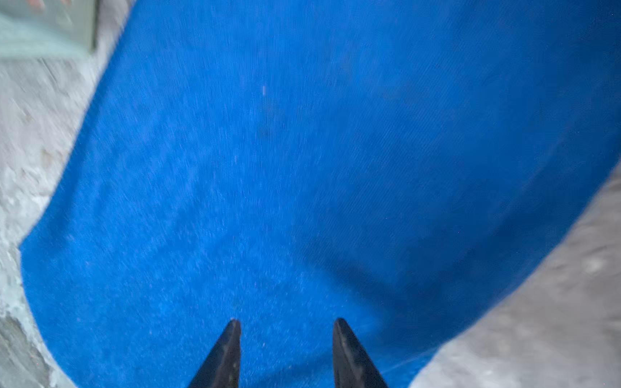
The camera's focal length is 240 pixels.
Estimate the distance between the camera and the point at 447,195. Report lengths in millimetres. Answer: about 124 millimetres
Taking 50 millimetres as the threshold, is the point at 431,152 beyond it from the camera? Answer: yes
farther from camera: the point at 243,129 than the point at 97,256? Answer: no
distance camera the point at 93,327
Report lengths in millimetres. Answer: about 172 millimetres
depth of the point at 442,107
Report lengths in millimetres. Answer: about 124 millimetres
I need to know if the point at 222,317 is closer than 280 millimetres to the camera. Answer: yes
